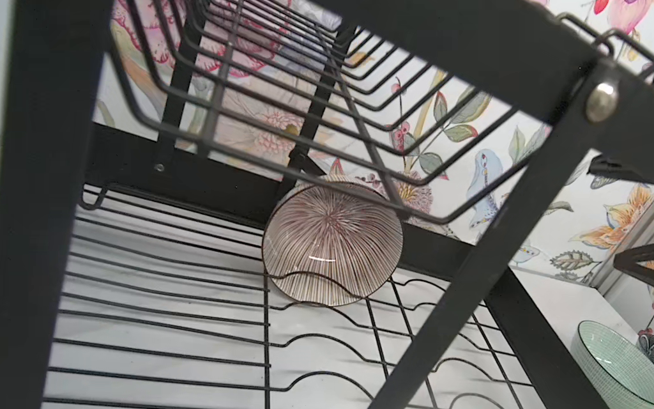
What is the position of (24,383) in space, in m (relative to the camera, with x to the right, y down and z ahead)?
(-0.075, 0.044, 0.123)

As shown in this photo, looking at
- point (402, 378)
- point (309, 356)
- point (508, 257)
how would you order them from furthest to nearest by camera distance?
point (309, 356) > point (402, 378) > point (508, 257)

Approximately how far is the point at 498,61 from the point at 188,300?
280 mm

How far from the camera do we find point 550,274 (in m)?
0.73

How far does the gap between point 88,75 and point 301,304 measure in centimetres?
28.3

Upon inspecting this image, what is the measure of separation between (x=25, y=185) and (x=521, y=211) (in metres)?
0.12

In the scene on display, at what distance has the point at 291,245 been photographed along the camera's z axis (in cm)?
38.8

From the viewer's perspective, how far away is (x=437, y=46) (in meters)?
0.10

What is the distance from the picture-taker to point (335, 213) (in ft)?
1.29

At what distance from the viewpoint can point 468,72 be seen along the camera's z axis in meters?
0.10

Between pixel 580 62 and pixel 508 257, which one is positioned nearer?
pixel 580 62

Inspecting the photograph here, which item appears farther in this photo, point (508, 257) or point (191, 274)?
point (191, 274)

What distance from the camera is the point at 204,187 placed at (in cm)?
40.5

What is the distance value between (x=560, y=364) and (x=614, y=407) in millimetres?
91

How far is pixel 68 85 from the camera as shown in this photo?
0.10 m

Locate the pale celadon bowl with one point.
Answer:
(623,368)

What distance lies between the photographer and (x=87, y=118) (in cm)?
9.9

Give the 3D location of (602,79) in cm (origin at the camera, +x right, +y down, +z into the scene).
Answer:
(6.9, -2.9, 10.1)
